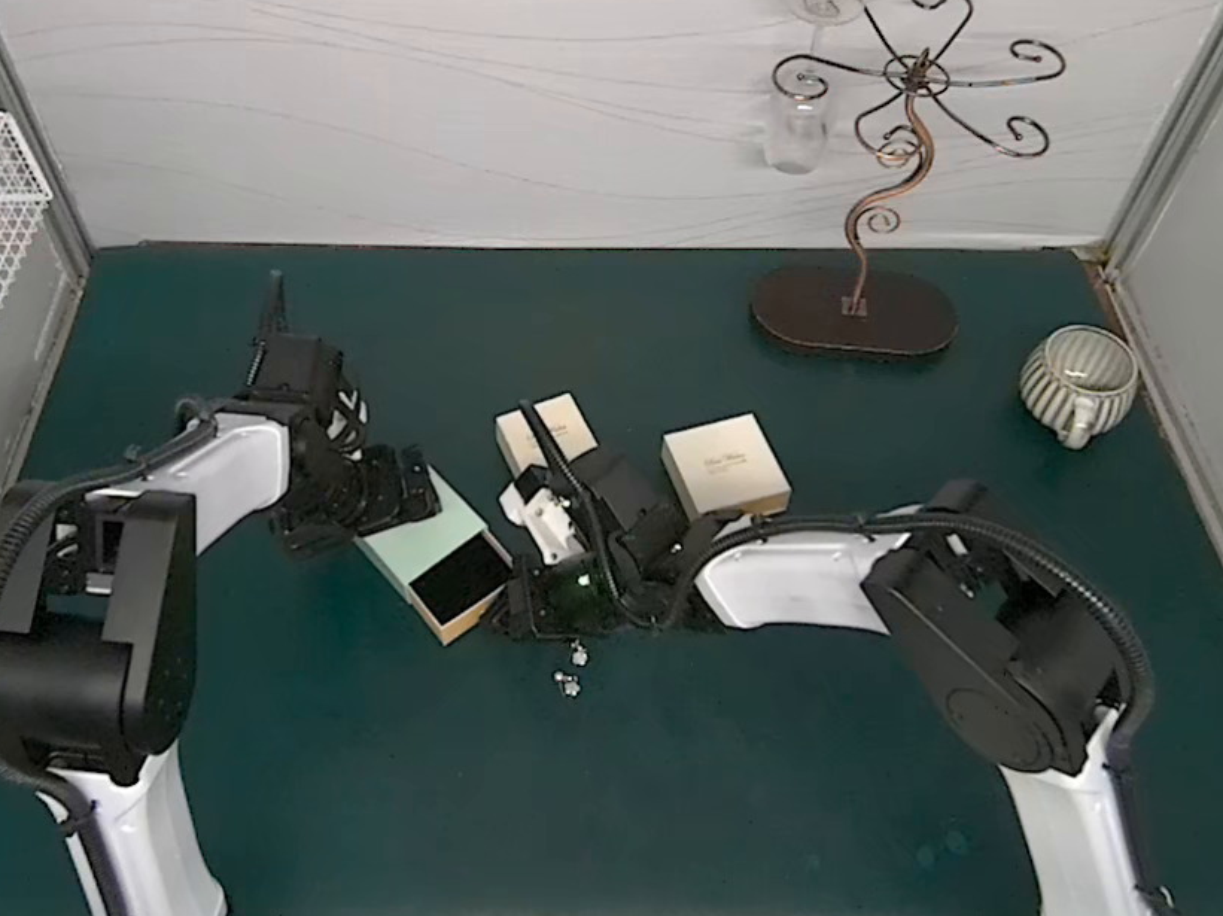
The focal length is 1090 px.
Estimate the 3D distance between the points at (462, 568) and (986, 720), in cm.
50.0
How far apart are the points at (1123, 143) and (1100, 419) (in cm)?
32.5
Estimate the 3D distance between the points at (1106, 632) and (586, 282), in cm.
71.9
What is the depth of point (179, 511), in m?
0.53
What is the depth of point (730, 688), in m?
0.92
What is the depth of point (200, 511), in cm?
59.8
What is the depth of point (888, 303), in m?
1.17
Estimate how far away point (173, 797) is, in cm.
59.7
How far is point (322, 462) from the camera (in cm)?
79.9
